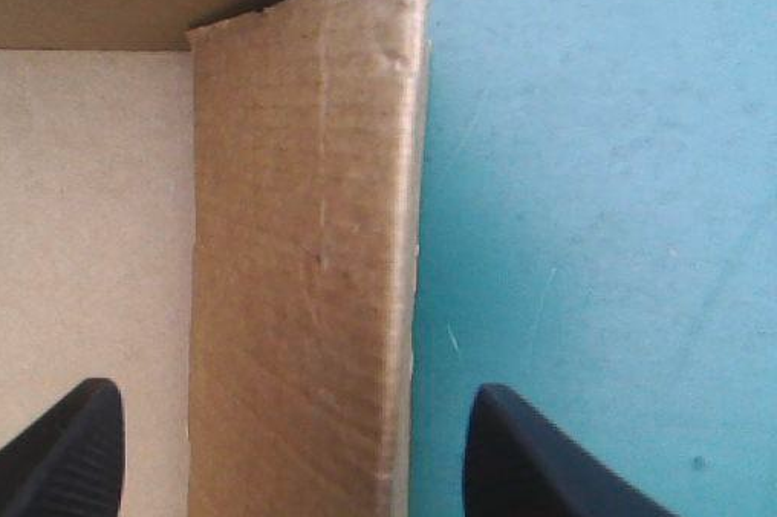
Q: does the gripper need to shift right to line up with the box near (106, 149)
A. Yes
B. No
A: B. No
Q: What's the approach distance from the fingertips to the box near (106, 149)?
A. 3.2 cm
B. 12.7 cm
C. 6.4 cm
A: B. 12.7 cm
